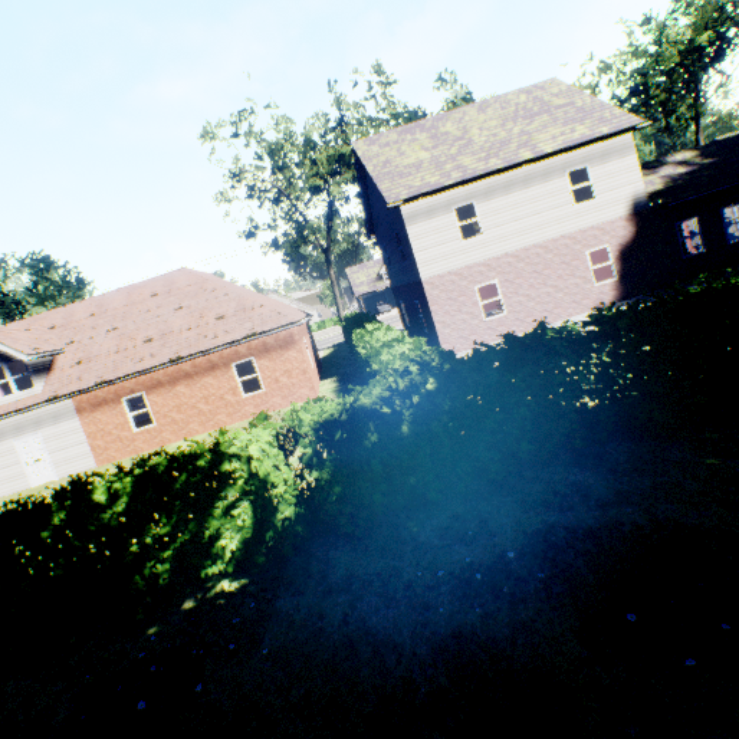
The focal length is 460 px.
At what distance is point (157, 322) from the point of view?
21.1 meters

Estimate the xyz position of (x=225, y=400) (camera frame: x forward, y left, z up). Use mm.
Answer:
(19861, 6350, -1323)

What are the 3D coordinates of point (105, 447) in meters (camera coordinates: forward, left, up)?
(19.72, 11.61, -3.42)

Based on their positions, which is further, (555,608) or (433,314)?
(433,314)

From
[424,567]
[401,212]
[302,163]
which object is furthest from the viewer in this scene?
[302,163]

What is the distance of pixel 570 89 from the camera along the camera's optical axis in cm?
2264

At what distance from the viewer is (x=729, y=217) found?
25291mm

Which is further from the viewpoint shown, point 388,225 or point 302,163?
point 302,163

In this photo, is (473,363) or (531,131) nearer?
(473,363)

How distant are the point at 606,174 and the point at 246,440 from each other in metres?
19.8

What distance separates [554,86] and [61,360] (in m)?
27.6

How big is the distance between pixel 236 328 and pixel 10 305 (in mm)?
21151

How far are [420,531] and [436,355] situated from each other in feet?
10.5

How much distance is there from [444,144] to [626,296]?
10.6 m

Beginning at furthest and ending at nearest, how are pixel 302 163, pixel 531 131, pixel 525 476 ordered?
pixel 302 163, pixel 531 131, pixel 525 476

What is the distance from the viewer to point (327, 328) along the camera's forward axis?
182 feet

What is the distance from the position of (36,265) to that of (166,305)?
645 inches

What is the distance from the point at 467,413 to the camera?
770cm

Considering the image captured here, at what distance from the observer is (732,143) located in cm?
2385

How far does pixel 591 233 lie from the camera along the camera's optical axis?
66.0 ft

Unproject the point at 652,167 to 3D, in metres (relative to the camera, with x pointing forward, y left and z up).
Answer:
(23.88, -14.33, 10.34)

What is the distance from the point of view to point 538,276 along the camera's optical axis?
796 inches

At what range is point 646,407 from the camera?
25.2ft
